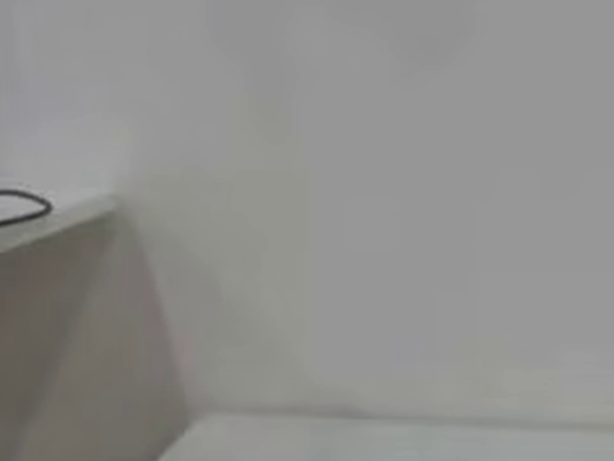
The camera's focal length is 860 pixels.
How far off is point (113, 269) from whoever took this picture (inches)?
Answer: It's roughly 32.2 in from the lens.
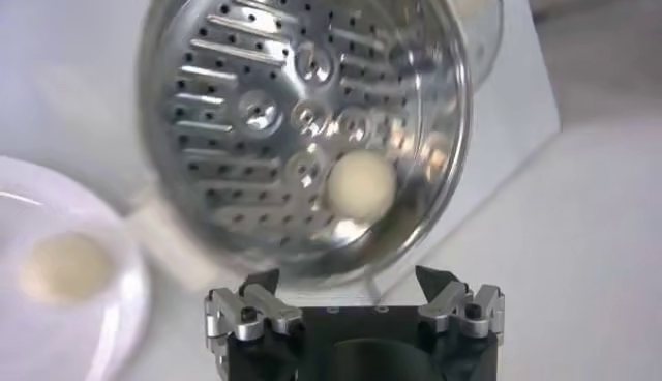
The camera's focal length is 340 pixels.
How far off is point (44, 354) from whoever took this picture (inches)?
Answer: It's roughly 15.4 in from the lens.
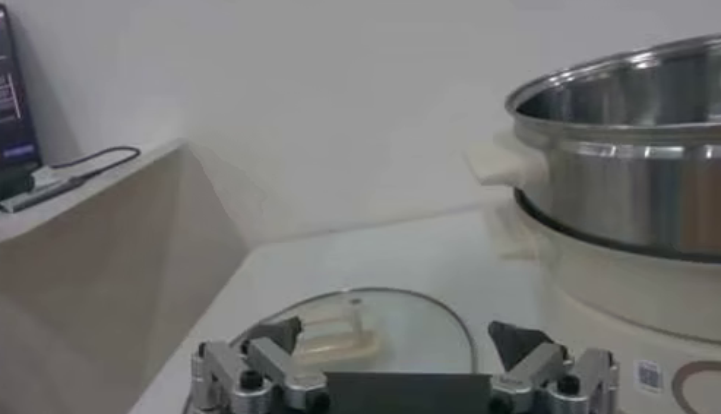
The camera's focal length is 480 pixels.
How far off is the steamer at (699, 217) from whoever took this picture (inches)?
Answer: It's roughly 9.2 in from the lens.
